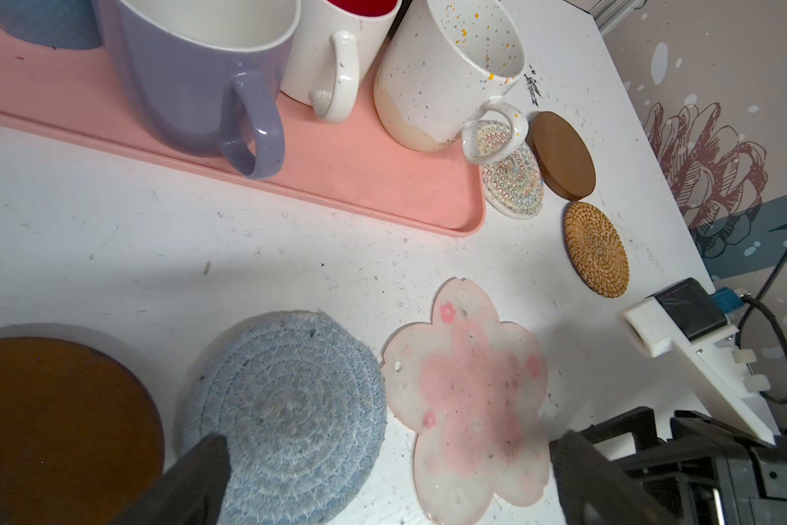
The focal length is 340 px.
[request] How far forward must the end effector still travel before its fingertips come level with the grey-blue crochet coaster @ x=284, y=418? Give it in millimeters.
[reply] Approx. 66 millimeters
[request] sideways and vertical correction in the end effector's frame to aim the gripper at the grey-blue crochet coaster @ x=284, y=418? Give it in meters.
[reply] 0.055 meters to the left, 0.069 meters down
